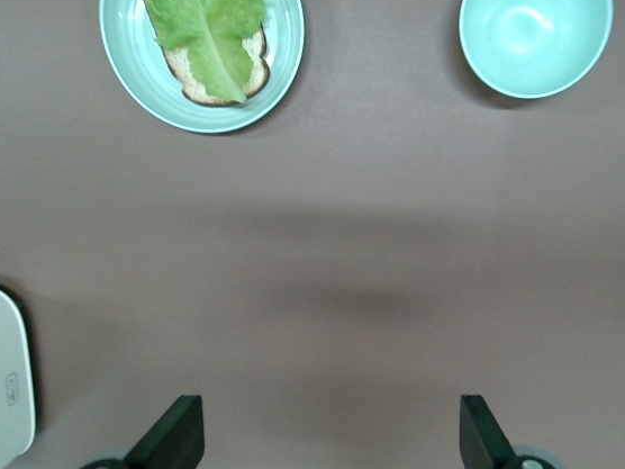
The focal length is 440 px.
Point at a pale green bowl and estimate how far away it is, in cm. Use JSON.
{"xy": [534, 21], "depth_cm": 42.4}
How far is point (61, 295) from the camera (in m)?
0.512
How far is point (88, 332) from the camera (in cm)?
52.3
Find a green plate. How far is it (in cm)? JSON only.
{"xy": [135, 55], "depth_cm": 43.7}
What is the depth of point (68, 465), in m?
0.569
